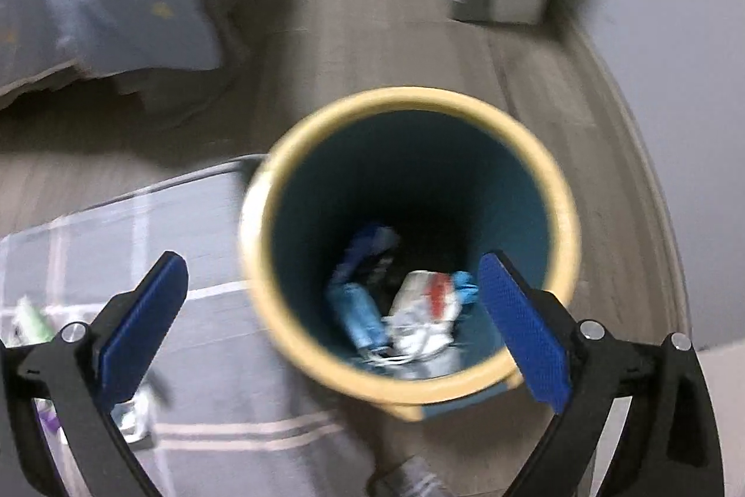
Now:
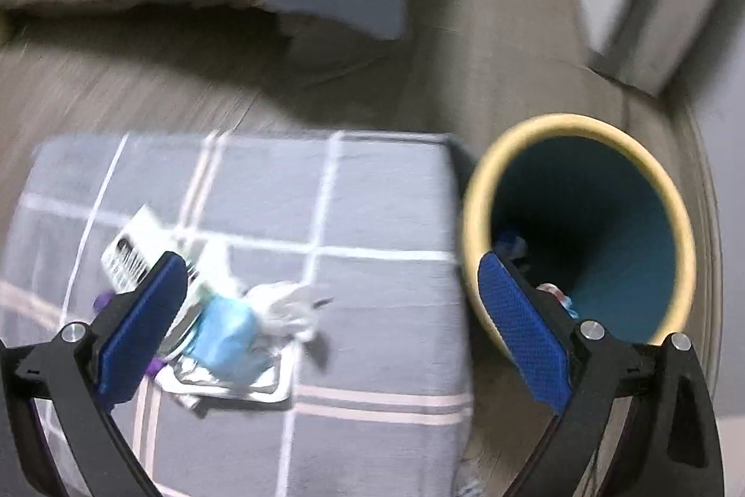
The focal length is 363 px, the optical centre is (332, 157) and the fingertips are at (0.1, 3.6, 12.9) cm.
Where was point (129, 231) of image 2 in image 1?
[19, 319]
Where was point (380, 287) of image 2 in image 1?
[194, 326]
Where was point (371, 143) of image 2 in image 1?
[171, 190]
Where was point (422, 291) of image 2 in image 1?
[231, 323]
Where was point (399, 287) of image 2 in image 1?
[210, 323]
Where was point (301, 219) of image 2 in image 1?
[125, 278]
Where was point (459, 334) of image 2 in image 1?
[273, 360]
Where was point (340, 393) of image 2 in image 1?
[190, 427]
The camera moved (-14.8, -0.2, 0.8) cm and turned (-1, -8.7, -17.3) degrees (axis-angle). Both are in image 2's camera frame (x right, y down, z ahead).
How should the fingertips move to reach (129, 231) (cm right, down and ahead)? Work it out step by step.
Match in image 1: (19, 319)
Lens distortion: too large to triangulate
Depth ≈ 29.1 cm
Right of the camera ≈ -18.7 cm
Down from the camera ≈ 6.8 cm
From the fingertips = (right, down, depth) - fingertips = (-18.7, 6.8, 29.1) - (0.1, 3.6, 12.9) = (-18.8, 3.2, 16.2) cm
Would closing now pinch that exact spot? no
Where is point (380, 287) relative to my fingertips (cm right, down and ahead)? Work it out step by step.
Match in image 1: (194, 326)
Lens distortion: too large to triangulate
Depth ≈ 27.3 cm
Right of the camera ≈ 3.8 cm
Down from the camera ≈ 10.3 cm
From the fingertips = (right, down, depth) - fingertips = (3.8, 10.3, 27.3) - (0.1, 3.6, 12.9) = (3.7, 6.7, 14.4) cm
Would closing now pinch that exact spot? no
